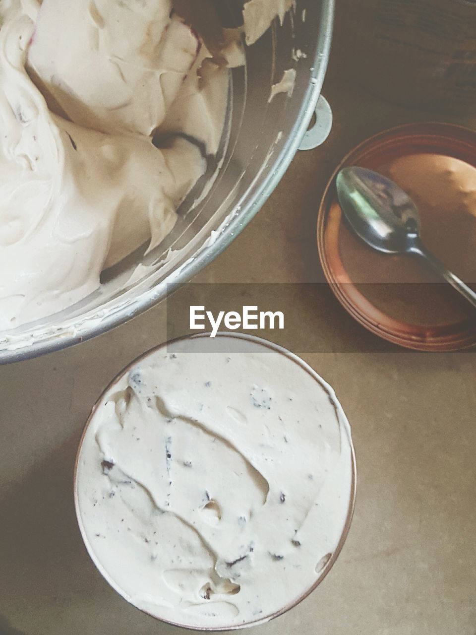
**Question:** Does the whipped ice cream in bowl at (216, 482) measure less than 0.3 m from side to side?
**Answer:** Yes.

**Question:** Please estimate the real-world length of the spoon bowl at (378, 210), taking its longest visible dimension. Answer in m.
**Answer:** Around 0.051 m.

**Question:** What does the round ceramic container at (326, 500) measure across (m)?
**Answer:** Around 0.128 m.

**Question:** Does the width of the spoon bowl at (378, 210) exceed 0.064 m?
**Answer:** No.

